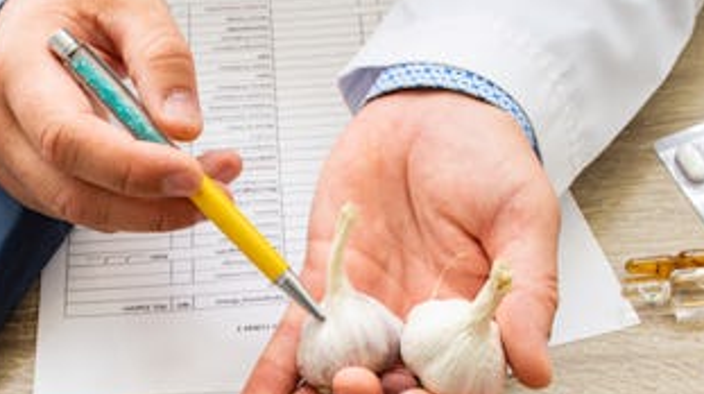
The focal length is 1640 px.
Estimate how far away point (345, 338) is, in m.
0.578
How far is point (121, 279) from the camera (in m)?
0.680
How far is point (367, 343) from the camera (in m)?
0.578
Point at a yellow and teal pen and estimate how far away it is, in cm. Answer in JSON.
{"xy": [207, 189], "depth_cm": 58.2}
